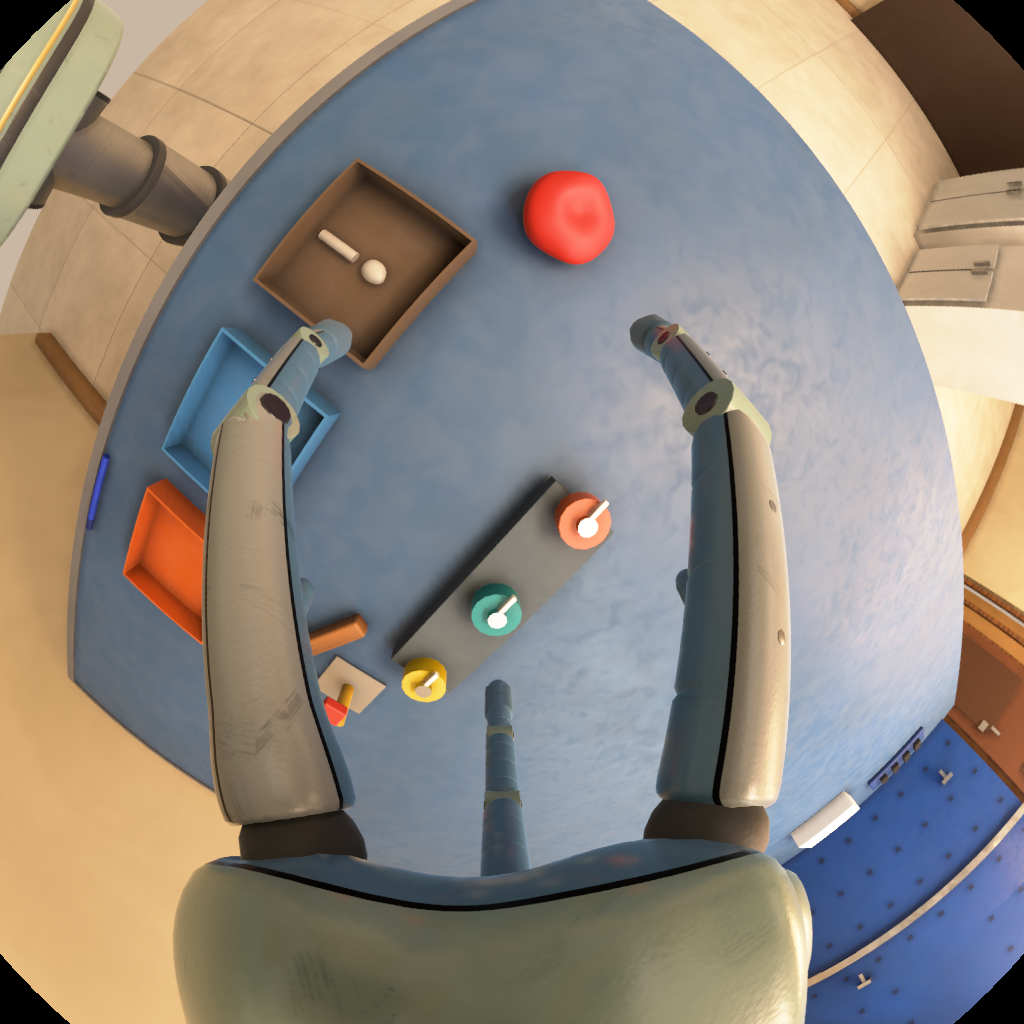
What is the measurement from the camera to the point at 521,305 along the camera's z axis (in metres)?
0.33

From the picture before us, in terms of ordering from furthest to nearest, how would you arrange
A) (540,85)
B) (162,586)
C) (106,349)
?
(106,349) > (162,586) > (540,85)

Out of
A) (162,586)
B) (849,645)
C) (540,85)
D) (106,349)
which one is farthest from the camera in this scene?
(106,349)

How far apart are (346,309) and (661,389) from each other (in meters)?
0.30

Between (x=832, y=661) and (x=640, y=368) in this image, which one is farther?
(x=832, y=661)

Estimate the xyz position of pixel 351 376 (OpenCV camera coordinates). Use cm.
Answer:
(-14.5, -12.3, 33.6)

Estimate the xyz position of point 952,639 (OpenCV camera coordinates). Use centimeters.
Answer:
(135.3, 39.1, 67.3)

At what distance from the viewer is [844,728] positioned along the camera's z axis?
667 millimetres

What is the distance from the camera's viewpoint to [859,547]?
470 millimetres

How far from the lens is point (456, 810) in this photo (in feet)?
1.84

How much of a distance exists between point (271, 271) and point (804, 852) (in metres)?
2.58

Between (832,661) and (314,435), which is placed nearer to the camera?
(314,435)

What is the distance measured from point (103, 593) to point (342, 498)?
0.45 m

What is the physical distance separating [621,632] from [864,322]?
53.0 centimetres

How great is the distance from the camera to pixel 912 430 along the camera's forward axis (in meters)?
0.42

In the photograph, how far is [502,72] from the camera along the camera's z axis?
238mm

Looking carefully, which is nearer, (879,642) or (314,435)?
(314,435)

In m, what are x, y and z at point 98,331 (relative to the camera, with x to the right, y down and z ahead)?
(-1.615, -0.705, 0.882)

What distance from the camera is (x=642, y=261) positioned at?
0.32 metres

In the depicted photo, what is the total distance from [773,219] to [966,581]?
3.30 metres

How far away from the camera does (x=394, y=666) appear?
0.44 meters

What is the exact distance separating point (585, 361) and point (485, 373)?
0.09 m

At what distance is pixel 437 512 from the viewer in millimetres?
386
